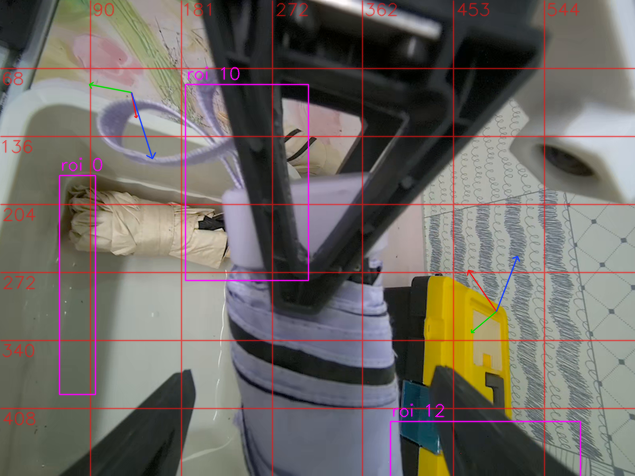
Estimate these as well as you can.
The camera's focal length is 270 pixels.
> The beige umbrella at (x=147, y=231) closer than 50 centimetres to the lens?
Yes
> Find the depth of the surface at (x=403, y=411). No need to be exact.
38 centimetres
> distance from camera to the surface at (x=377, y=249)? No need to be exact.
8 centimetres
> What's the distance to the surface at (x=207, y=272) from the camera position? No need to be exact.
34 centimetres
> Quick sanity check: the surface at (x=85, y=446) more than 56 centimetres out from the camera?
No
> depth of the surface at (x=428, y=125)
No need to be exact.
6 centimetres
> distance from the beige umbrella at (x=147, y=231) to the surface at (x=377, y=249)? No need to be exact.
25 centimetres
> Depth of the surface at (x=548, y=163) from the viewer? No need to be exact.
10 centimetres
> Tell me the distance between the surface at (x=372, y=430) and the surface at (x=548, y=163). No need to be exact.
11 centimetres
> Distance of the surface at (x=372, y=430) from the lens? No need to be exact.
9 centimetres
